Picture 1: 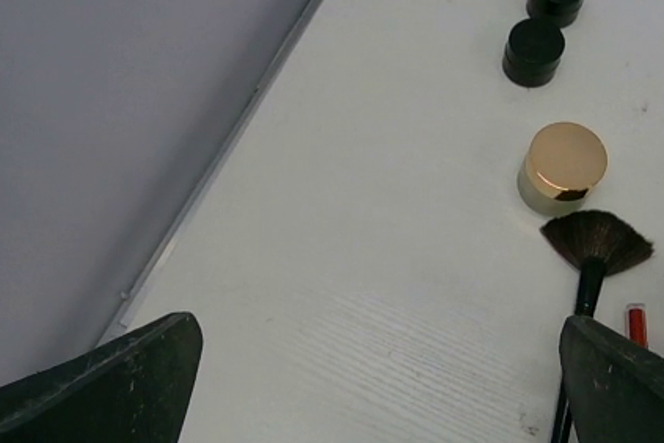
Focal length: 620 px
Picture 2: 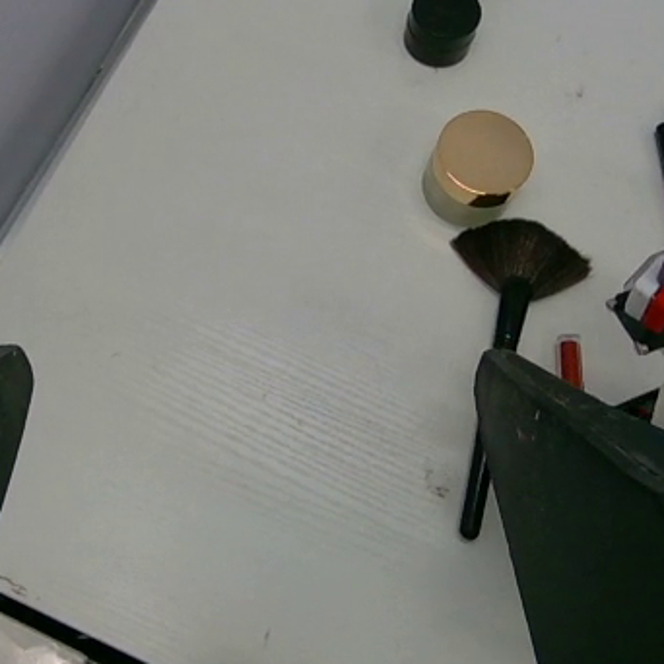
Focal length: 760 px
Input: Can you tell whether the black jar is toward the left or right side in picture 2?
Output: Right
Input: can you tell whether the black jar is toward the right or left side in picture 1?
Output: Right
